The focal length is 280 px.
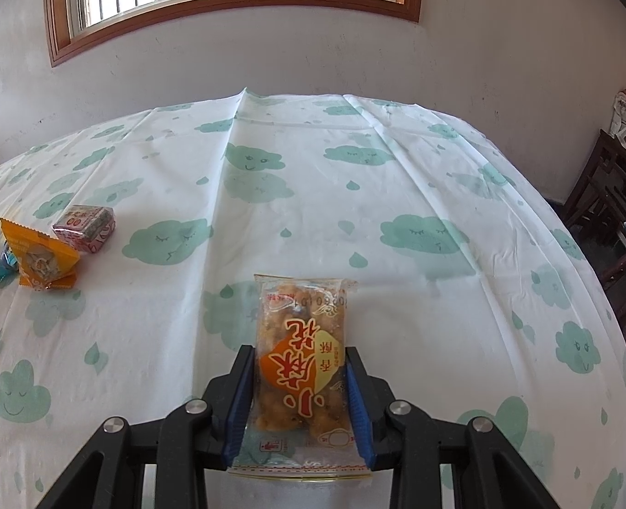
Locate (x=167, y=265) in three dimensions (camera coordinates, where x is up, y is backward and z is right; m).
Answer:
(-0.006, -0.160, -0.091)

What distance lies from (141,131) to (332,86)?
0.87m

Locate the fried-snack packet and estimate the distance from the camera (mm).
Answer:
(302, 356), 106 mm

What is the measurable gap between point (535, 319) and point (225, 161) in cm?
27.8

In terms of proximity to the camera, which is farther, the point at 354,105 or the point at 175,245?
the point at 354,105

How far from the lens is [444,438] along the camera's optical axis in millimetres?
62

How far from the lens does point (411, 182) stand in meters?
0.24

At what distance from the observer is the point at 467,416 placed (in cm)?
10.8

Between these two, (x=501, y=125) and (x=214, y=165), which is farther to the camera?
(x=501, y=125)

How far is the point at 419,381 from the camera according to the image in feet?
0.40

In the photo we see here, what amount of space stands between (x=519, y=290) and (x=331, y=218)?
0.15 meters

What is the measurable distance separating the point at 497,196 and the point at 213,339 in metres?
0.30

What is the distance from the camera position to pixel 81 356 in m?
0.11

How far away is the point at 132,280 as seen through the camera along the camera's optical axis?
0.15 meters

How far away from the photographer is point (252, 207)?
203 mm

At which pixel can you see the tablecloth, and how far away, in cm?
(302, 168), 24.6 cm

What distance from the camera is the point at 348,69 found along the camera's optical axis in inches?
36.29

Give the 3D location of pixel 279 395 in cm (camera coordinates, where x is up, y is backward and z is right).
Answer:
(-5.5, -9.9, -1.3)
